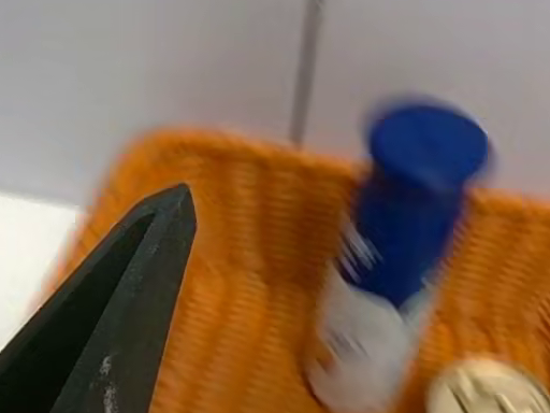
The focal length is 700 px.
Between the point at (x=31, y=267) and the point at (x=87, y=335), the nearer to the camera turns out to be the point at (x=87, y=335).
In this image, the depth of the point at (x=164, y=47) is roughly 38.2 cm.
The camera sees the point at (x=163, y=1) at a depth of 36.5 cm.
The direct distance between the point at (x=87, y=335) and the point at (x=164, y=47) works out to 30.1 cm.
